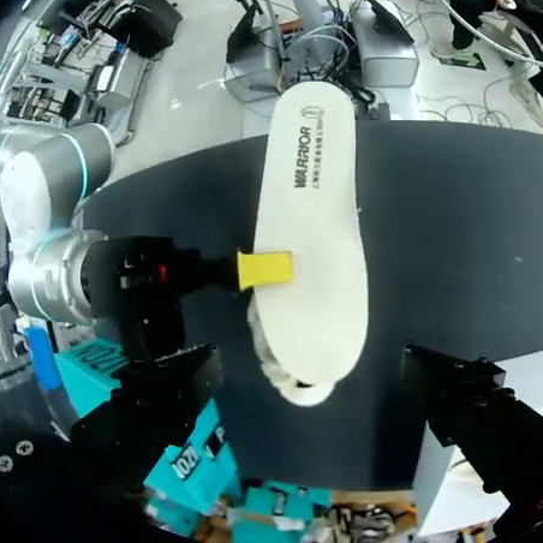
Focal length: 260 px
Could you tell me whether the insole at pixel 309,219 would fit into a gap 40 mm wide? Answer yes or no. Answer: no
